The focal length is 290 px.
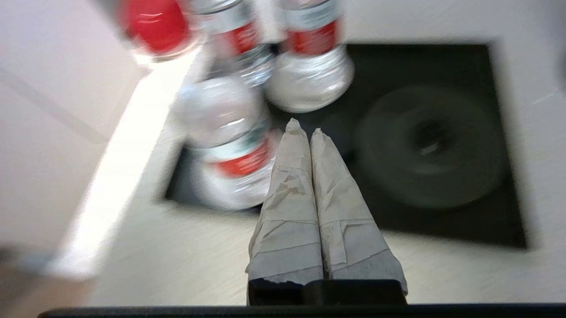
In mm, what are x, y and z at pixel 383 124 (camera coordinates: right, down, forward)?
(103, -36, 295)

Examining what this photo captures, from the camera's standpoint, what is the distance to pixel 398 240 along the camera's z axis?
25.1cm

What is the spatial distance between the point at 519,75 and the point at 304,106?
232 mm

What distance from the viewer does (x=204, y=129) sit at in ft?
0.589

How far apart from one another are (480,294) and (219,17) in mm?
323

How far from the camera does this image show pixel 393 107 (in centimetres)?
29.9

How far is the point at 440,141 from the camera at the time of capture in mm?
272

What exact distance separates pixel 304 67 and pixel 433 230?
0.645 feet

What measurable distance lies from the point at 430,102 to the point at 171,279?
12.16 inches

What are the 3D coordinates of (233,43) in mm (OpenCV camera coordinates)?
(-52, -117, 287)

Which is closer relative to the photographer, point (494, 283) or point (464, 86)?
point (494, 283)

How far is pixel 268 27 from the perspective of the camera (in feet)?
1.296

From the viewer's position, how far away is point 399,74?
0.320 m

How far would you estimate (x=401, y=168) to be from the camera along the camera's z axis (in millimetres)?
271

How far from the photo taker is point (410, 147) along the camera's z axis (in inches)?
10.90

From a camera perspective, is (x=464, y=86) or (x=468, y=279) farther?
(x=464, y=86)

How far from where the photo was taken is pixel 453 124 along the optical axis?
0.908 ft

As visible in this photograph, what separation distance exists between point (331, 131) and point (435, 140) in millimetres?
101

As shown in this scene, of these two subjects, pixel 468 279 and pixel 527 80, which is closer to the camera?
pixel 468 279

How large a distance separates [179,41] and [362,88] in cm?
20.4

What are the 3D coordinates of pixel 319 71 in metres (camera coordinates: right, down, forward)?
(0.036, -0.090, 0.290)
